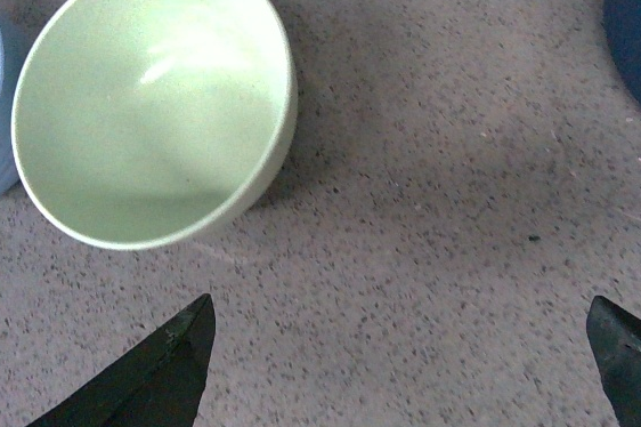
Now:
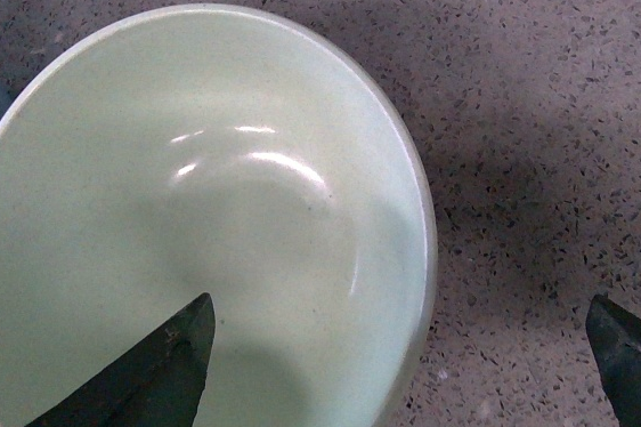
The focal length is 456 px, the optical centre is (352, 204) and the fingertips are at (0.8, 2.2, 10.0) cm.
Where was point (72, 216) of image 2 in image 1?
[80, 113]
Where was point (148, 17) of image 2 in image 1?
out of view
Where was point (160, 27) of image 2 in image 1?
out of view
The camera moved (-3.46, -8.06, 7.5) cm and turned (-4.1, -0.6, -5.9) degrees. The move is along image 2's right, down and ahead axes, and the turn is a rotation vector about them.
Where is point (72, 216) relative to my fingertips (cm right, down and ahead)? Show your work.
Same point in image 1: (80, 113)
Lens distortion: small
Corrected for the turn = (80, 113) rotated by (4.1, 0.6, 5.9) degrees = (94, 51)
Parallax in y = 51 - 216 = -165 px
Pixels from centre = 51 - 204 = -153 px
Depth = (focal length × move down - pixels from centre × move ahead) / parallax = (456 × (-8.06) - (-153) × 7.5) / (-165) = (-3675.36 - (-1147.5)) / (-165) = -2527.86 / (-165) = 15.3 cm
Right of the camera = (x - centre x) × depth / focal length = (72 - 352) × 15.3 / 456 = -9.4 cm
Down from the camera = (y - centre y) × depth / focal length = (216 - 204) × 15.3 / 456 = 0.4 cm
Offset = (right, down, depth) - fingertips = (-9.4, 0.4, 15.3) - (0.8, 2.2, 10.0) = (-10.2, -1.8, 5.3) cm
Would the fingertips close on that exact spot? no
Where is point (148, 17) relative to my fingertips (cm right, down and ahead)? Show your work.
Same point in image 1: out of view, so can't triangulate
Depth ≈ 12.1 cm
Right of the camera = (x - centre x) × depth / focal length = (148 - 352) × 12.1 / 456 = -5.4 cm
Down from the camera = (y - centre y) × depth / focal length = (17 - 204) × 12.1 / 456 = -5.0 cm
Offset = (right, down, depth) - fingertips = (-5.4, -5.0, 12.1) - (0.8, 2.2, 10.0) = (-6.2, -7.2, 2.1) cm
Would the fingertips close on that exact spot? no
